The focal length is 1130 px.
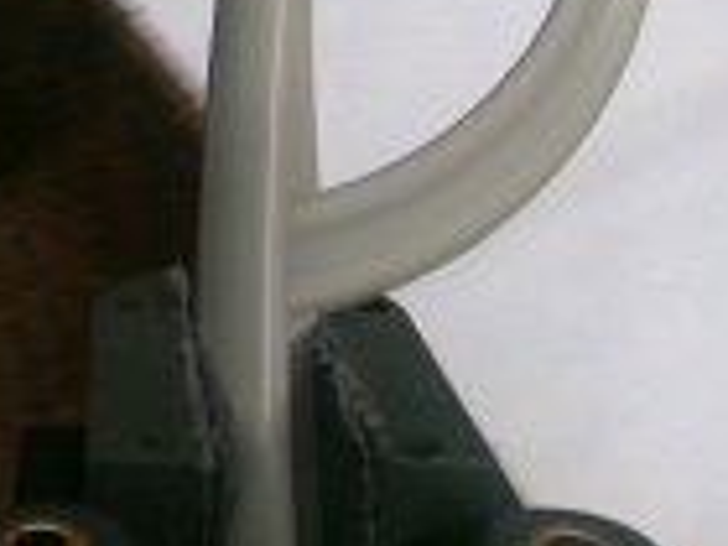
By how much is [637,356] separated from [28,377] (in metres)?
0.175

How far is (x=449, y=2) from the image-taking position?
1.348 ft

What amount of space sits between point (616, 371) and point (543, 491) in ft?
0.148

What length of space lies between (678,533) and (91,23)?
0.665ft

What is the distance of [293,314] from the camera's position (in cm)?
10.4

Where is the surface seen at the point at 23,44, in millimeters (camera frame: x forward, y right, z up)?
(285, -88, 60)

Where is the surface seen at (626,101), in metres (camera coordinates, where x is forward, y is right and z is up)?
(0.396, 0.084, 0.056)

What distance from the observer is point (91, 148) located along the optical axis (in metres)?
0.285

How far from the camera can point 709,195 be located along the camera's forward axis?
37.9 centimetres

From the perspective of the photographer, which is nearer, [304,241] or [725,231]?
[304,241]

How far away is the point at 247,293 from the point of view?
100 mm

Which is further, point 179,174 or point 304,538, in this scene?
point 179,174

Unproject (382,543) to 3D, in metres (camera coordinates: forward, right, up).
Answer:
(0.077, 0.001, -0.018)

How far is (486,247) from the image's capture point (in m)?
0.359

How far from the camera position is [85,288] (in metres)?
0.324

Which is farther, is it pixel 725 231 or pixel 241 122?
pixel 725 231

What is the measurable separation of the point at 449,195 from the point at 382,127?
26.8cm

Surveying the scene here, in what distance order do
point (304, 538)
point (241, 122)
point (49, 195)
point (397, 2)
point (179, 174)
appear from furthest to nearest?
point (397, 2), point (49, 195), point (179, 174), point (241, 122), point (304, 538)

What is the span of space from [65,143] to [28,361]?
6.3 centimetres

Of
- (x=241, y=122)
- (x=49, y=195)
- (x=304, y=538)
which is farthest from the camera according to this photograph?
(x=49, y=195)

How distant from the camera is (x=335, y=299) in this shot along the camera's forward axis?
0.349 ft

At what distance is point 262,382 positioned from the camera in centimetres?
9.6

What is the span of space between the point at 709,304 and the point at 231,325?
28.3 cm
